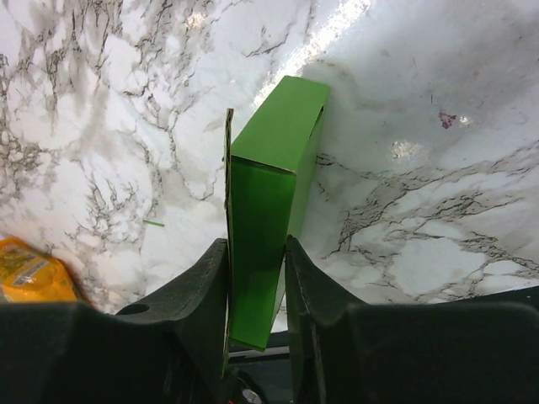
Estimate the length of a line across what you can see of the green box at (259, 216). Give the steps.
True size: about 14.1 cm
Opposite edges: (233, 339), (290, 77)
Apparent size = sqrt((290 - 233)^2 + (339 - 77)^2) = 268 px
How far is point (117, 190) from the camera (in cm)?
31.9
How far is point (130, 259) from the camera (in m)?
0.386
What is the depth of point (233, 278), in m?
0.142
